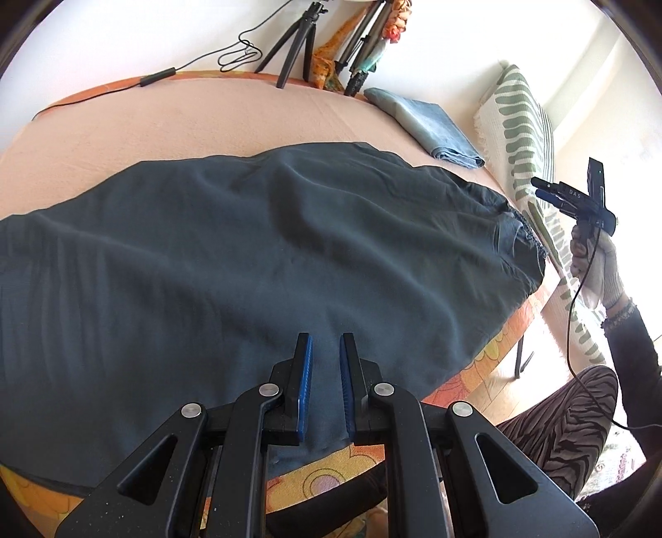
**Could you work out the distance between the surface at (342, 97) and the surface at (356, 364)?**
Somewhere around 54.2 cm.

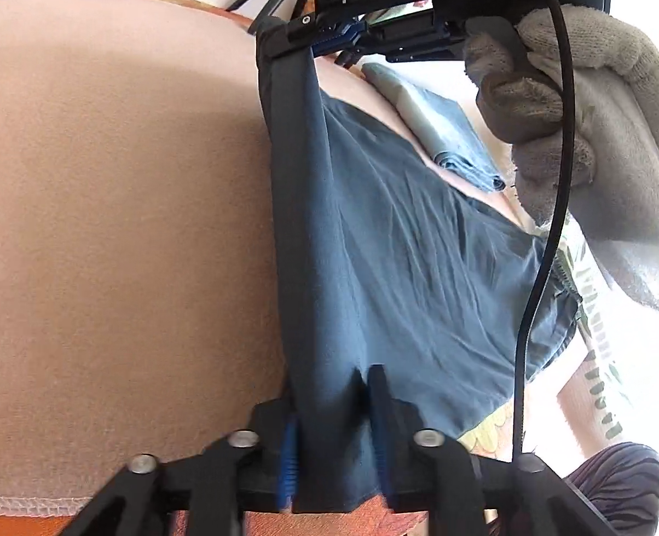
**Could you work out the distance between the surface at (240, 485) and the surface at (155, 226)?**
Somewhere around 11.2 cm.

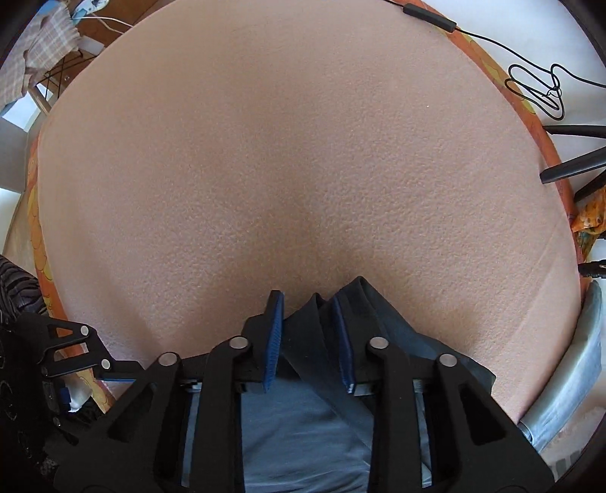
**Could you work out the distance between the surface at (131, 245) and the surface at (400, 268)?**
Somewhere around 19.2 cm.

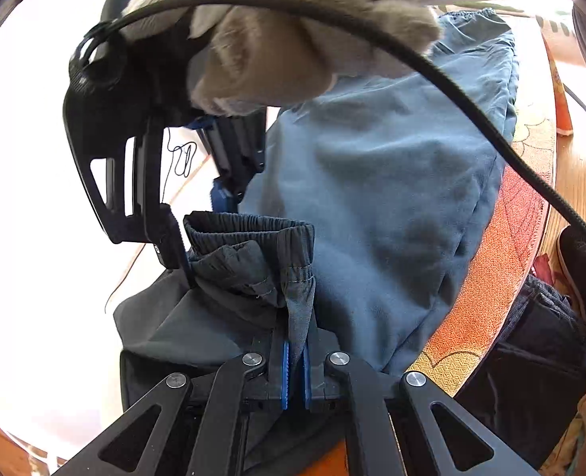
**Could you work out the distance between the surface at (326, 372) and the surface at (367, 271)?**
Somewhere around 6.3 cm.

